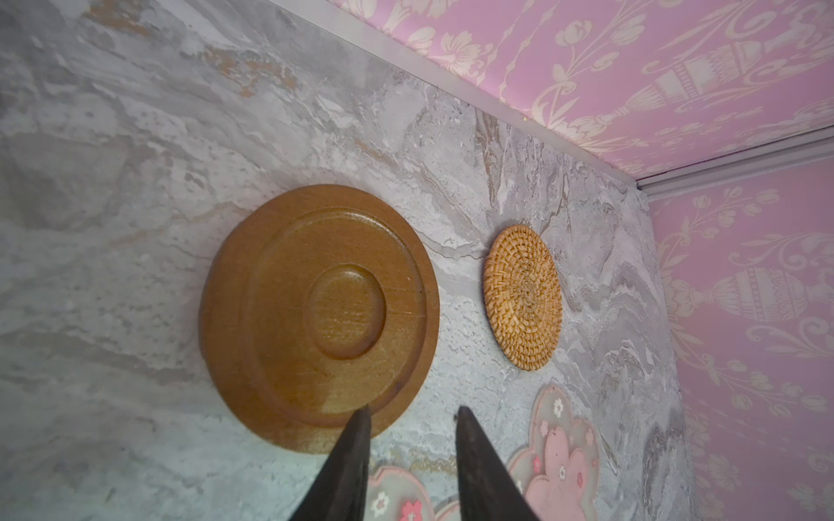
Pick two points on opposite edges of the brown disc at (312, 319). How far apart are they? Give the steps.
Real size ~ 10.8 cm
Opposite edges: (205, 358), (434, 277)
Size in the image = sqrt((434 - 205)**2 + (358 - 277)**2) = 243 px
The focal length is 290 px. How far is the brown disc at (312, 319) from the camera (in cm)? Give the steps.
Depth = focal length * real size / size in the image = 290 * 10.8 / 243 = 12.9 cm
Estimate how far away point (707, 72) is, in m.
0.280
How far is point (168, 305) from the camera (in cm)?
10.2
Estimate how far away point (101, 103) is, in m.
0.099
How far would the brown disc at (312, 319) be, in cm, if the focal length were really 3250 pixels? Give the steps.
Depth = focal length * real size / size in the image = 3250 * 10.8 / 243 = 144.4 cm
